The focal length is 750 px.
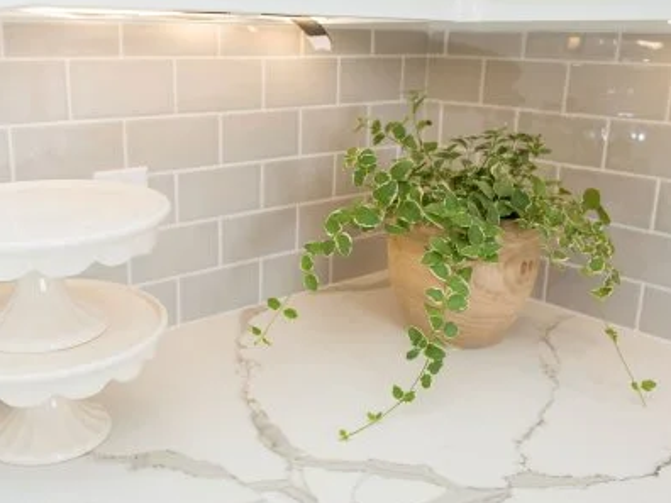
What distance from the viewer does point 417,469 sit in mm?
777

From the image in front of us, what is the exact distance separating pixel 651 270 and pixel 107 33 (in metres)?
0.84

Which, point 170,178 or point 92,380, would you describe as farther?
point 170,178

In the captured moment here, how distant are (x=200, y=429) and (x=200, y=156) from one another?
41cm

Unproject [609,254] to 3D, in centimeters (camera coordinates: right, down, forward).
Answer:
(35, 0, 100)

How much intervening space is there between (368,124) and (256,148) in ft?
0.67

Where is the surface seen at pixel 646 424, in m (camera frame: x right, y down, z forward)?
(0.35, 0.20, 0.90)

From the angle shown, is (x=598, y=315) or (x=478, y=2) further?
(x=598, y=315)

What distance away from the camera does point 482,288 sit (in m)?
1.00

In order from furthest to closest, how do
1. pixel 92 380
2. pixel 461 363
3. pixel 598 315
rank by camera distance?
pixel 598 315
pixel 461 363
pixel 92 380

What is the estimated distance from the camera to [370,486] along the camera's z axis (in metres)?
0.74

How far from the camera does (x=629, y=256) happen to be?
1169mm

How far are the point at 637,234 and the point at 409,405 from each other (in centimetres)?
48

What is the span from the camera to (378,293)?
128 cm

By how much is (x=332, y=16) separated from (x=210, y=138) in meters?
0.35

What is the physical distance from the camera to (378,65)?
1.28m

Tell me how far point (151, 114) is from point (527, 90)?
1.99 ft

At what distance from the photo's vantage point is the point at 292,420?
2.82 feet

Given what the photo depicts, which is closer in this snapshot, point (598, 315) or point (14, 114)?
point (14, 114)

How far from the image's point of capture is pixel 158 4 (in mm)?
641

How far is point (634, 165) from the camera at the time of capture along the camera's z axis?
3.73 feet

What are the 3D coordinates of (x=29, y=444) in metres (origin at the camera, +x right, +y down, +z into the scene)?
(-0.31, 0.20, 0.76)

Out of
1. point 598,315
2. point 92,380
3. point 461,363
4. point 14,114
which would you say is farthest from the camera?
point 598,315
